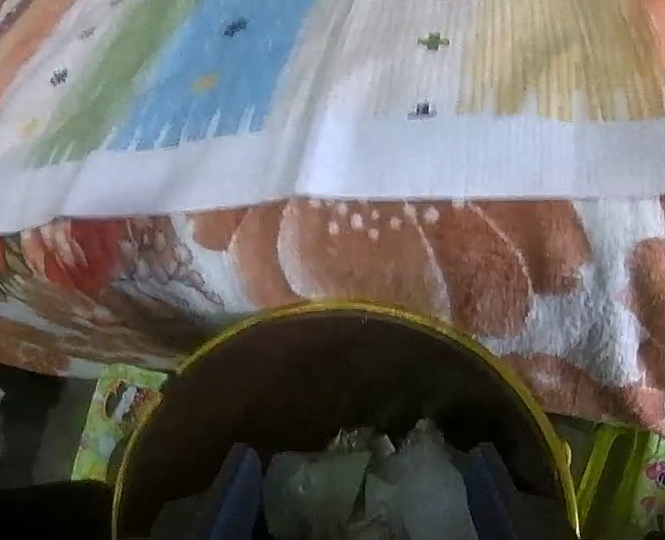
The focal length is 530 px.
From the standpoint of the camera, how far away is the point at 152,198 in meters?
0.28

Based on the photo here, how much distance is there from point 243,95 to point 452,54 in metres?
0.12

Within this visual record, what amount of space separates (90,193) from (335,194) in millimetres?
165

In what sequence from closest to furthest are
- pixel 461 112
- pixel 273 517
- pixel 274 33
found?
pixel 461 112, pixel 274 33, pixel 273 517

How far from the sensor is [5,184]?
354 millimetres

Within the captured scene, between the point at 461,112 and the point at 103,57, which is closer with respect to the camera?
the point at 461,112

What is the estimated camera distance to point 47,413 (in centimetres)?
91.7

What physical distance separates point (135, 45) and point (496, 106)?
0.30m

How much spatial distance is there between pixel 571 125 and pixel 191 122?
0.21m

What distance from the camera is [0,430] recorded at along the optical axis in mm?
778

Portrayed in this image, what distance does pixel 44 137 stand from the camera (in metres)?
0.36

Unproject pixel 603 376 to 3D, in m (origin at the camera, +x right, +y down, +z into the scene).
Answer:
(0.133, 0.050, 0.229)

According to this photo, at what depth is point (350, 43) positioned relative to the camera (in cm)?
28.0

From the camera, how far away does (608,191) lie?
0.19 m

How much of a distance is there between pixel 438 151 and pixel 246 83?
0.13 meters

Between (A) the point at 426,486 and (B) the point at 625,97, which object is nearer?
(B) the point at 625,97

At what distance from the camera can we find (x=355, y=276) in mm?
248

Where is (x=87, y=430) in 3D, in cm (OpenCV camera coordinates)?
(-32.0, 19.8, 60.2)

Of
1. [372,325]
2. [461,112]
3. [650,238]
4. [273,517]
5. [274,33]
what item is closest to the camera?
[650,238]

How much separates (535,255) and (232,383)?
19.1 centimetres

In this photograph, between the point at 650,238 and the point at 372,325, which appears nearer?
the point at 650,238

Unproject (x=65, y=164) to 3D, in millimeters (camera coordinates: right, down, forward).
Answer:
(-185, -77, 327)

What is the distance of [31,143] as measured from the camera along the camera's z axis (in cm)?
36.5
